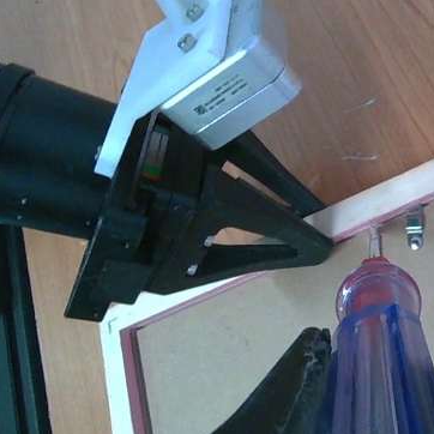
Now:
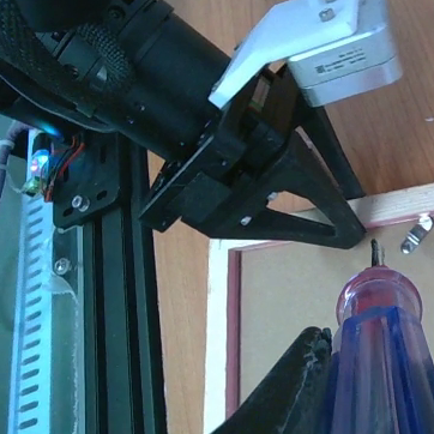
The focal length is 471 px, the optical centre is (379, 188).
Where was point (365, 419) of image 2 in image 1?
on the gripper
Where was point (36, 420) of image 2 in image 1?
out of view
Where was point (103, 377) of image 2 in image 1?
out of view
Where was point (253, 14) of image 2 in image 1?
[116, 85]
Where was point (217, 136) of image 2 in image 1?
moved
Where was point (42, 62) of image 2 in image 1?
moved
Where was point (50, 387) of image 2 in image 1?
out of view
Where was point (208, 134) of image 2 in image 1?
moved
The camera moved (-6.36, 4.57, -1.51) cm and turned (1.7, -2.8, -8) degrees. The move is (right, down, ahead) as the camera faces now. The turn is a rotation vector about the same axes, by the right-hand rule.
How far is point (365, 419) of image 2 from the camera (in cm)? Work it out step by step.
Same point in image 1: it moves with the camera, so can't triangulate
Depth by eye ~ 6.1 cm
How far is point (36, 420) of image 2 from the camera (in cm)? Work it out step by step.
Same point in image 1: out of view, so can't triangulate
Depth by eye ~ 32.1 cm
